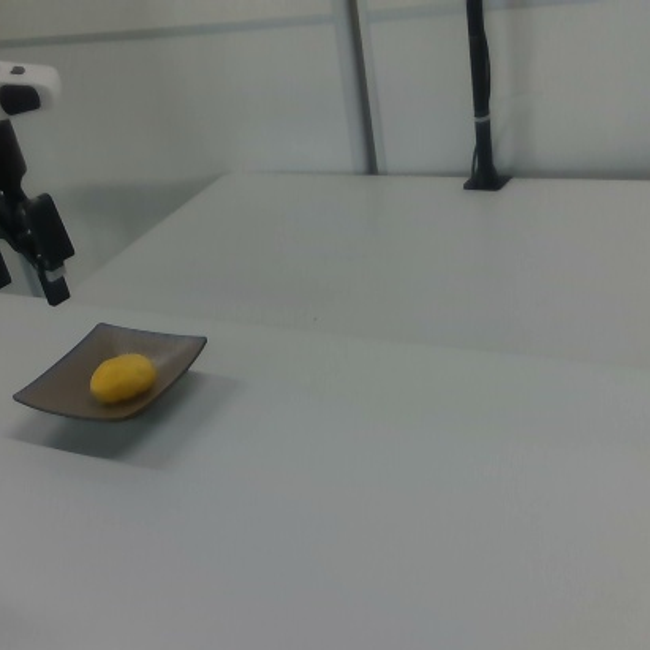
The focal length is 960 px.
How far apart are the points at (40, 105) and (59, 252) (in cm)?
12.6
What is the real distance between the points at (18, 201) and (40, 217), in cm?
3.4
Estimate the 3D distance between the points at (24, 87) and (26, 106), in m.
0.016
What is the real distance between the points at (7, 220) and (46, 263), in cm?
5.4
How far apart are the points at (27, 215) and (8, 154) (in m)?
0.057
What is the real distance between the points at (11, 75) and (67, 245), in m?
0.149
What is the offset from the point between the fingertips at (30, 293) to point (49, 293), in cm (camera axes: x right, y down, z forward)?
2.9, 0.4, -4.3
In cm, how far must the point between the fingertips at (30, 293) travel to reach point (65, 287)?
5.8
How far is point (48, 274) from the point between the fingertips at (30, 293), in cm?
6.3
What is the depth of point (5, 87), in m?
0.789
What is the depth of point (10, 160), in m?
0.834
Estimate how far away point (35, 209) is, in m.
0.826
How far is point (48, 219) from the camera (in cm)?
83.8
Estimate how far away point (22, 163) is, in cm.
85.1
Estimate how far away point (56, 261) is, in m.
0.847
